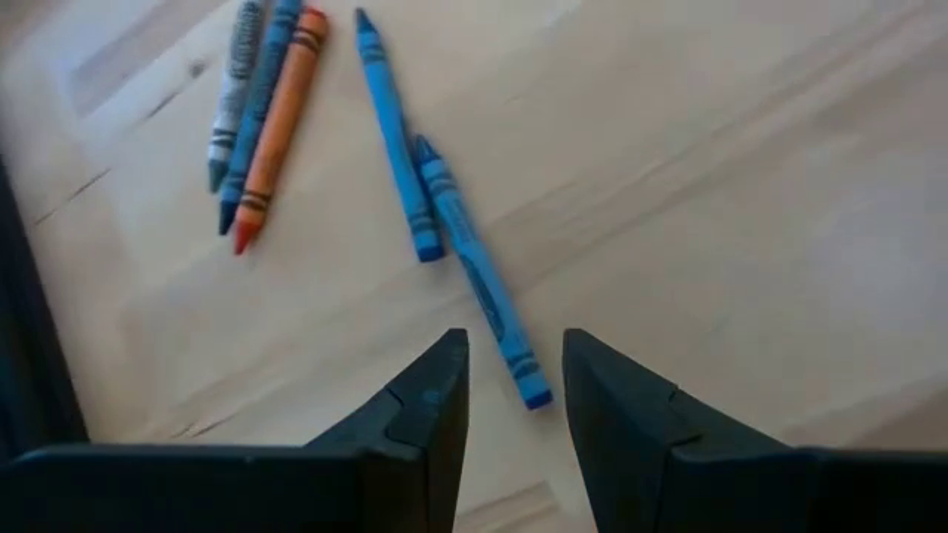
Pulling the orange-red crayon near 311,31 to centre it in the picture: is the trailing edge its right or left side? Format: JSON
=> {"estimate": "left"}
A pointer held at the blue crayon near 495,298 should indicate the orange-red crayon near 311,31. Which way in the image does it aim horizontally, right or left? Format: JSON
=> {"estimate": "left"}
